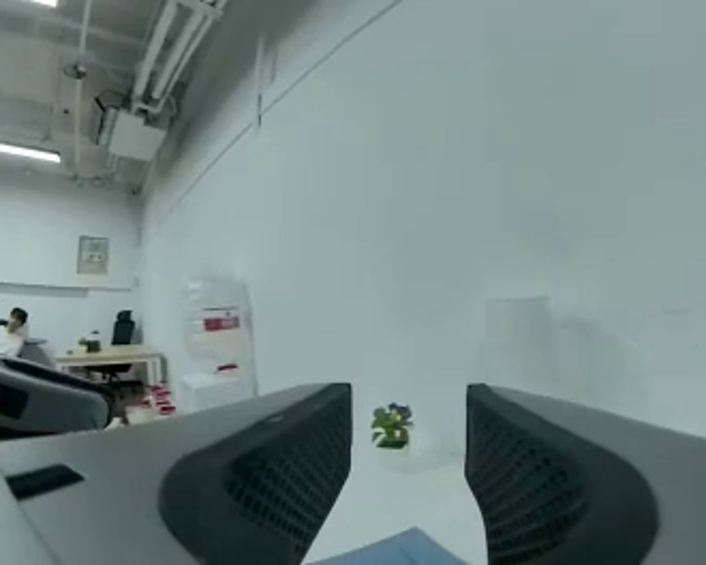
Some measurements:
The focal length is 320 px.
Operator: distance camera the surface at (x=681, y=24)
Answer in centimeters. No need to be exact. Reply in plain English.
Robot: From the lens, the surface at (x=681, y=24) is about 31 centimeters away.
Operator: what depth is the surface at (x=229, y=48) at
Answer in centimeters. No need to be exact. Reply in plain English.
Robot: From the lens, the surface at (x=229, y=48) is about 227 centimeters away.
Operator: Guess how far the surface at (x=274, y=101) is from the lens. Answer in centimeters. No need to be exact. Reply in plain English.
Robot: Along the camera's viewing axis, the surface at (x=274, y=101) is 153 centimeters out.
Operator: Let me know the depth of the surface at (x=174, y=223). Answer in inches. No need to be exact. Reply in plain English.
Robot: The estimated depth of the surface at (x=174, y=223) from the camera is 118 inches.
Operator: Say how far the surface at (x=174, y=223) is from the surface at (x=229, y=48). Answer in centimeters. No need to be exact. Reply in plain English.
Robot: The surface at (x=174, y=223) and the surface at (x=229, y=48) are 168 centimeters apart.
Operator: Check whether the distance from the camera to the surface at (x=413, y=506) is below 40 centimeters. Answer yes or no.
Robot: no
